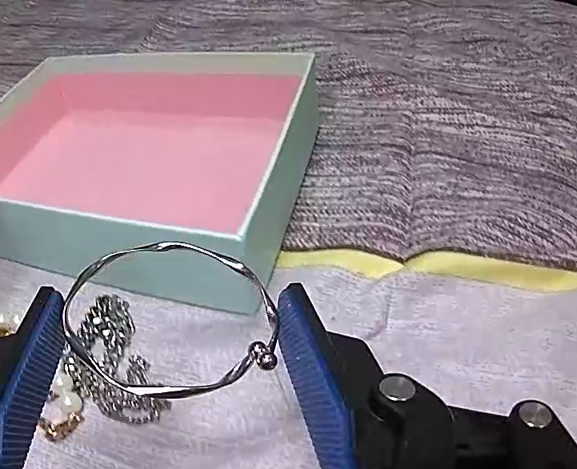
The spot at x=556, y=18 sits 391 mm from the camera.
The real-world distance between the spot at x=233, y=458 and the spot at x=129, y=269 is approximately 95 mm.
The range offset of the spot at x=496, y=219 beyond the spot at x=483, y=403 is 58 mm.
